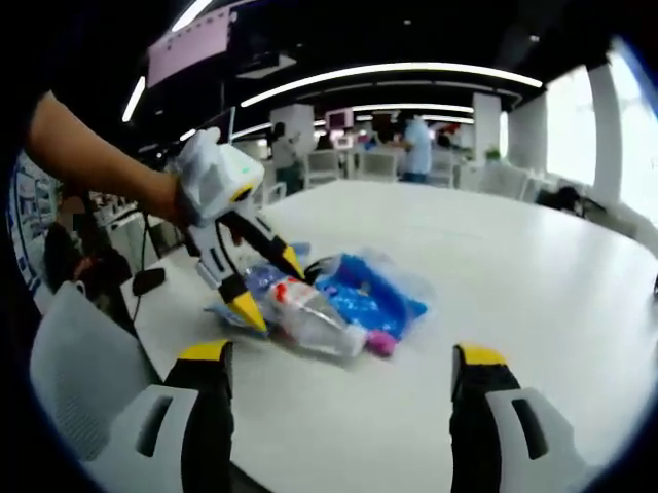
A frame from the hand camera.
Operator: Compare the depth of the surface at (394, 247) and the surface at (321, 72); which is closer to the camera?
Options: the surface at (321, 72) | the surface at (394, 247)
Robot: the surface at (394, 247)
Operator: Is the surface at (378, 231) out past 0.7 m from the camera?
Options: No | Yes
Robot: No
Operator: So how far away from us is the surface at (250, 296) in this picture?
Options: 0.11 m | 0.05 m | 0.40 m | 0.21 m
Robot: 0.21 m
Operator: how far the surface at (250, 296) from the surface at (394, 247)
Options: 0.15 m | 0.32 m
Robot: 0.32 m
Operator: Let me know the depth of the surface at (391, 72).
Options: 1.79 m | 3.68 m
Robot: 3.68 m
